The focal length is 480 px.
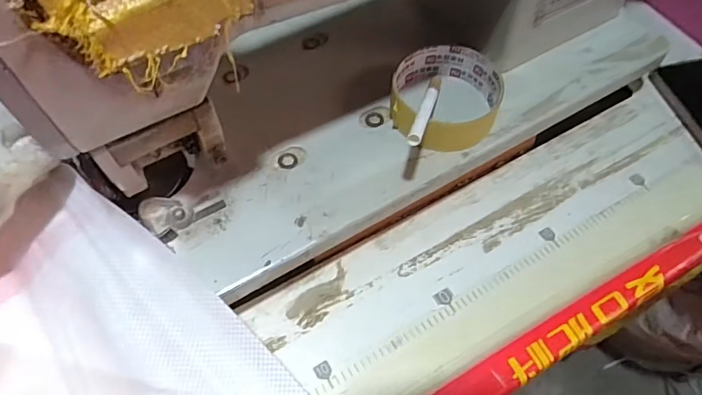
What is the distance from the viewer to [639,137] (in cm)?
42.5

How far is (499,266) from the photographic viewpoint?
36.2 cm

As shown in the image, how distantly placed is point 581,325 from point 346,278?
0.169 m

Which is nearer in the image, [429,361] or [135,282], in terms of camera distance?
[135,282]

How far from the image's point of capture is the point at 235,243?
0.313 meters

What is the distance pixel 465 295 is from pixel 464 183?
3.93 inches

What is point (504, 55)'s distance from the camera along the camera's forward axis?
37.6 centimetres

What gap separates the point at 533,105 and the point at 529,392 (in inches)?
30.81

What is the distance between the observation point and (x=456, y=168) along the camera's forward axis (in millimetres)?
347

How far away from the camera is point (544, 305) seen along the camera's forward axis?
1.120 ft

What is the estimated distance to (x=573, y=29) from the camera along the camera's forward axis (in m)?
0.397

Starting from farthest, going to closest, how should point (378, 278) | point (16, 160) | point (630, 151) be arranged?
1. point (630, 151)
2. point (378, 278)
3. point (16, 160)

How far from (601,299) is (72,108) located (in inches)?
13.92

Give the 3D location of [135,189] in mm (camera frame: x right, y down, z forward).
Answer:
(-137, -5, 302)

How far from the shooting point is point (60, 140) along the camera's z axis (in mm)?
229

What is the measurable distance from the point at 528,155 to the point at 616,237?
0.096m

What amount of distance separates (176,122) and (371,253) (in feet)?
0.564

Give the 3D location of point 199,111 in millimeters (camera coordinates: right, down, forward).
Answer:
(-88, -50, 276)

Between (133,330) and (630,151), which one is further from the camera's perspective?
(630,151)

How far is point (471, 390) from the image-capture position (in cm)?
31.1

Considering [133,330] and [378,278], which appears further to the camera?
[378,278]

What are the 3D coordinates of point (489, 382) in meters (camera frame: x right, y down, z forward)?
(0.091, 0.121, 0.313)

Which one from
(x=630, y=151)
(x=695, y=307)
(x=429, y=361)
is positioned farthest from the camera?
(x=695, y=307)
